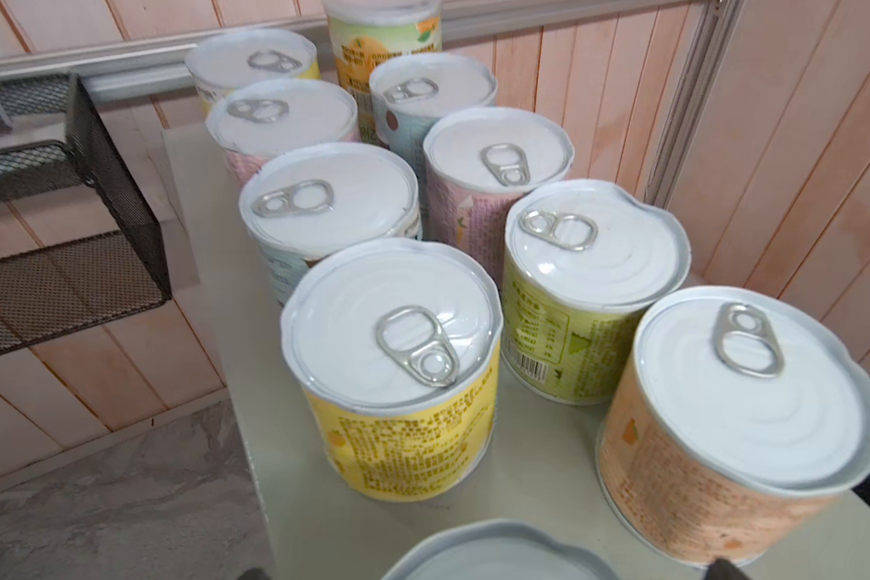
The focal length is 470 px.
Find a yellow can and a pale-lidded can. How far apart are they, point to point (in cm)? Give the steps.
Yellow can: pixel (382, 6), depth: about 28.0 cm
Pale-lidded can: pixel (391, 315), depth: about 16.2 cm
Difference across the image: about 17.9 cm
Depth difference = 28.0 - 16.2 = 11.8 cm
Distance = sqrt(difference across the image^2 + depth difference^2) = sqrt(17.9^2 + 11.8^2) = 21.4 cm
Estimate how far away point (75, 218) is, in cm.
44.5
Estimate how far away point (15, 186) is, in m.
0.286
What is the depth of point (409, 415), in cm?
14.2
